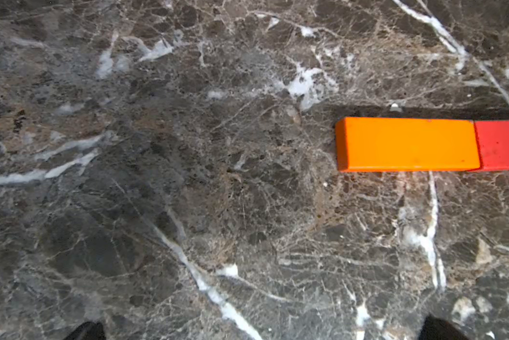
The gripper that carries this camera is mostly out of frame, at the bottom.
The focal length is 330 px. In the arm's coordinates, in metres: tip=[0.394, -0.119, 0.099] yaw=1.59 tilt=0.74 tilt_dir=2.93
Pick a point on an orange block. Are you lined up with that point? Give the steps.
Orange block: at (380, 144)
Going straight down, the gripper lands at: (227, 290)
Gap right in the picture ≈ 0.086 m
Gap up in the picture ≈ 0.075 m
Picture right, in the arm's axes = (cos(yaw), sin(yaw)) = (cos(1.59), sin(1.59)) = (-0.019, 1.000)
Picture up, in the arm's axes = (-sin(yaw), cos(yaw)) = (-1.000, -0.019)
Move = gap right * picture right + gap up * picture up = 0.086 * (-0.019, 1.000) + 0.075 * (-1.000, -0.019) = (-0.077, 0.085) m
Target = tip + move = (0.394, -0.119) + (-0.077, 0.085) = (0.317, -0.034) m
Length of the move = sqrt((-0.077)^2 + 0.085^2) = 0.115 m
Lined up (within 0.02 m)? 0.115 >= 0.02, so no
